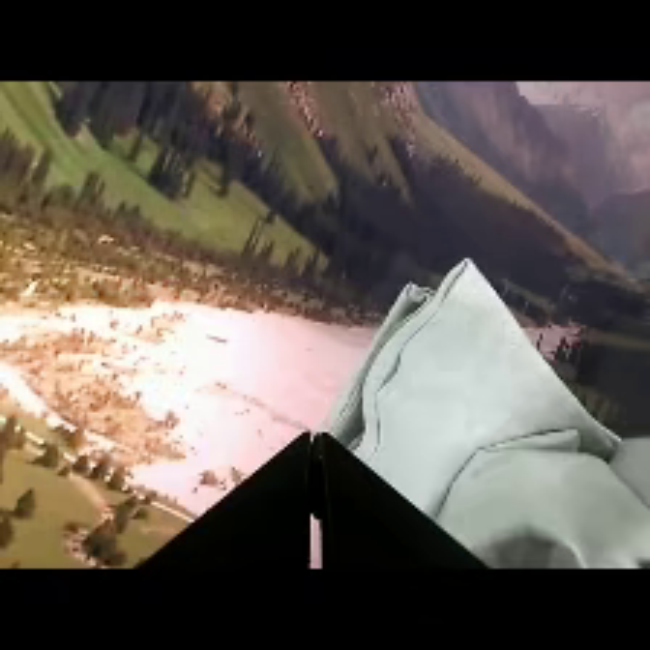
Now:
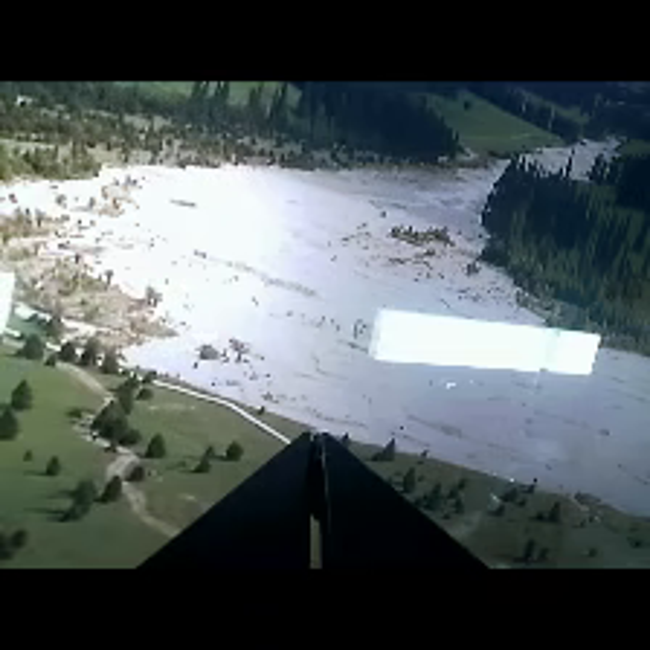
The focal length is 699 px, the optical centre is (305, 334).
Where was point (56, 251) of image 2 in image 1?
[98, 368]
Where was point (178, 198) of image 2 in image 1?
[213, 334]
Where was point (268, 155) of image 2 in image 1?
[295, 307]
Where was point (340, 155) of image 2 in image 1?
[354, 314]
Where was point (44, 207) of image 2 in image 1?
[98, 329]
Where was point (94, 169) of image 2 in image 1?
[148, 301]
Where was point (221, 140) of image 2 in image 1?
[259, 290]
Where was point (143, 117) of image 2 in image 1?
[199, 264]
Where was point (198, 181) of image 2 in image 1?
[233, 322]
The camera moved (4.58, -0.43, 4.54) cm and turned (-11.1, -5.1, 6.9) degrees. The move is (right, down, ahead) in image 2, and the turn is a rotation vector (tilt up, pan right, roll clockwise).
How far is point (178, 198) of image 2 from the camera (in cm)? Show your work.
Same point in image 1: (213, 334)
Lens distortion: small
Corrected for the turn = (213, 334) rotated by (11.1, 5.1, -6.9) degrees = (267, 205)
Parallax in x = 267 - 178 = 89 px
Pixels from centre = 267 - 305 = -38 px
Depth = (focal length · move right - pixels from centre · move ahead) / parallax = (699 · 4.58 - (-38) · 4.54) / 89 = (3201.42 - (-172.52)) / 89 = 3373.94 / 89 = 37.9 cm
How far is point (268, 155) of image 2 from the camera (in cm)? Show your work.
Same point in image 1: (295, 307)
Lens distortion: small
Corrected for the turn = (295, 307) rotated by (11.1, 5.1, -6.9) degrees = (346, 166)
Parallax in x = 346 - 268 = 78 px
Pixels from centre = 346 - 305 = 41 px
Depth = (focal length · move right - pixels from centre · move ahead) / parallax = (699 · 4.58 - 41 · 4.54) / 78 = (3201.42 - 186.14) / 78 = 3015.28 / 78 = 38.7 cm
